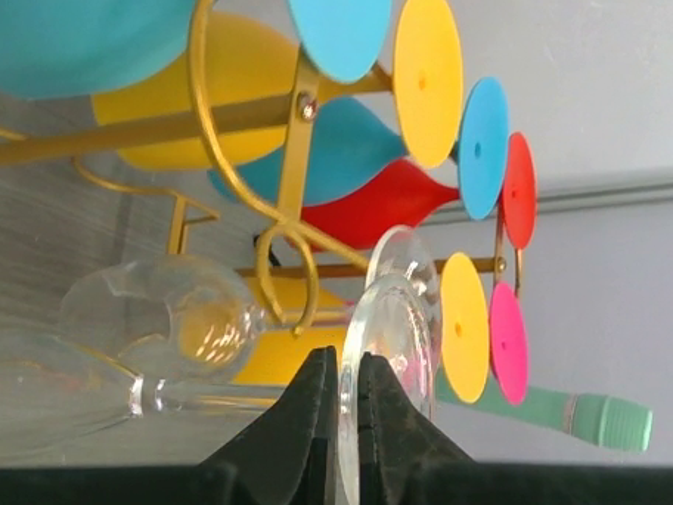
nearest to cam (point (295, 459)|point (226, 210))	point (295, 459)
point (8, 132) camera distance	474 mm
additional distance point (588, 397) beyond point (312, 397)	439 mm
point (111, 207) camera range	560 mm
range to point (319, 170)	379 mm
point (226, 210) distance from point (8, 132)	256 mm
